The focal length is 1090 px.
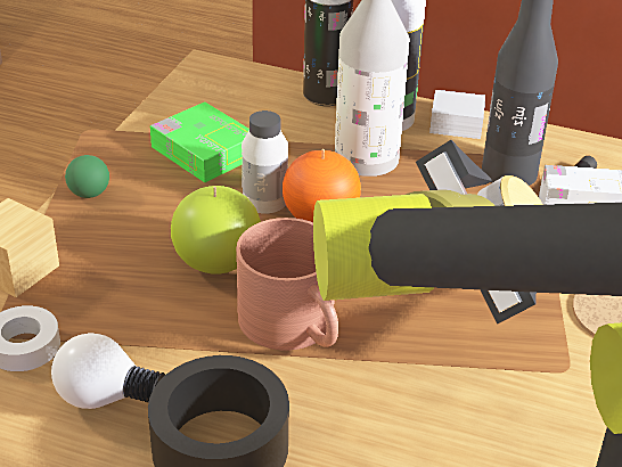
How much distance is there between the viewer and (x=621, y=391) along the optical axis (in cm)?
63.8

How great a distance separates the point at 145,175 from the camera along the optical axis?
113.2 cm

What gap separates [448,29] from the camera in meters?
1.45

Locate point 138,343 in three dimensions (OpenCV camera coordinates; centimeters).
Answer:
(-14.7, 9.4, 93.7)

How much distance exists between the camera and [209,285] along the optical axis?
3.275 feet

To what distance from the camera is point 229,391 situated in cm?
86.4

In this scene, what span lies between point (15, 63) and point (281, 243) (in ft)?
5.79

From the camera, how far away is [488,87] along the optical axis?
147.9 cm

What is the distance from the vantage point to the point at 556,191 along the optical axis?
0.99m

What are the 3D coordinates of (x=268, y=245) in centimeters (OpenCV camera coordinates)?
(-3.8, 1.0, 96.2)

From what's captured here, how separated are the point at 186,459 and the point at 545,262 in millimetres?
326

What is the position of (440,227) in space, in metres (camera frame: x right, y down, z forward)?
(0.078, -0.004, 0.651)

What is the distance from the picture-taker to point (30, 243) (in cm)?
96.8

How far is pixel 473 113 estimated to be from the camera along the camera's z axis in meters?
1.20
